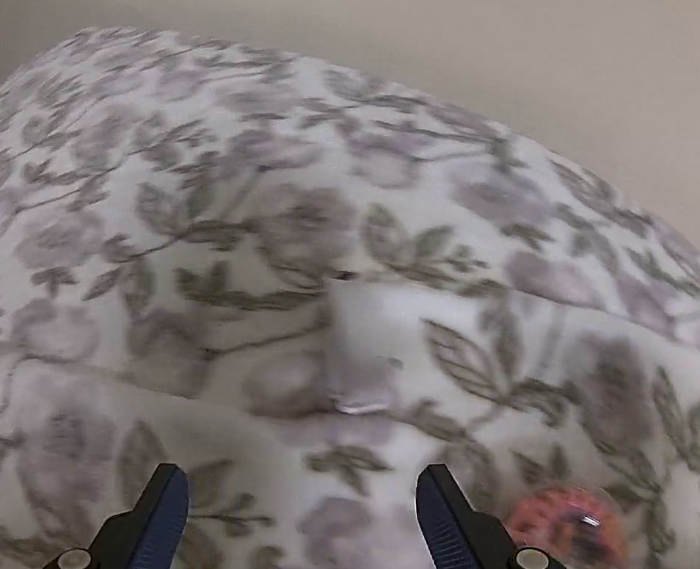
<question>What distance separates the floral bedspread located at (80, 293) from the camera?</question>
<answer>236 mm.</answer>
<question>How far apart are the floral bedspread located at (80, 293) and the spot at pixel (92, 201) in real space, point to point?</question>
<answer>82 mm.</answer>
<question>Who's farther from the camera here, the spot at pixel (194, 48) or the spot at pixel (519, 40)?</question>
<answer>The spot at pixel (194, 48).</answer>
